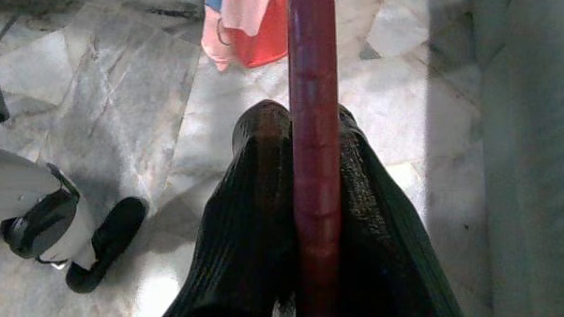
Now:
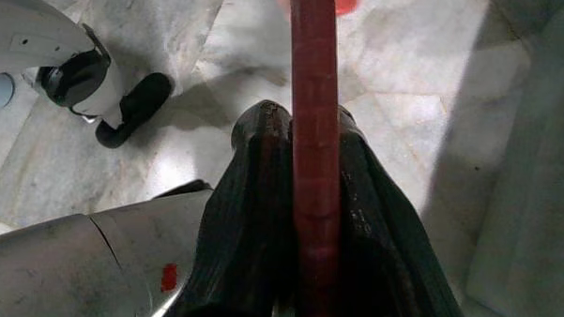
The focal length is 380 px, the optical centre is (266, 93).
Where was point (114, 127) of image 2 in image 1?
[87, 267]
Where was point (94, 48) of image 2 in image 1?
[60, 187]
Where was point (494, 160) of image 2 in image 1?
[479, 215]
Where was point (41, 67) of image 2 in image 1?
[3, 221]
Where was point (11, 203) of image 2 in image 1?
out of view
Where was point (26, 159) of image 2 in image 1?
out of view
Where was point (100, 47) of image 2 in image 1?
[68, 184]
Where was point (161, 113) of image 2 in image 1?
[137, 239]
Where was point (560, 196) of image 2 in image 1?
[552, 240]
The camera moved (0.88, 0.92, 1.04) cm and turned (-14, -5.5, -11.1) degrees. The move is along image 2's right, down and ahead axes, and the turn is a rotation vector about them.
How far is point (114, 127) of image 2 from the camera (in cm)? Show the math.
Same point in image 1: (87, 267)
Lens distortion: small
Without the rotation = (87, 267) rotated by (14, 5.5, 11.1) degrees = (121, 131)
Parallax in x = 121 - 114 = 7 px, too small to triangulate
Depth: about 72.5 cm
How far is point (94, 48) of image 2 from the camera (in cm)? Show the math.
Same point in image 1: (60, 187)
Lens distortion: small
Without the rotation = (60, 187) rotated by (14, 5.5, 11.1) degrees = (103, 56)
Parallax in x = 103 - 94 = 9 px, too small to triangulate
Depth: about 48.3 cm
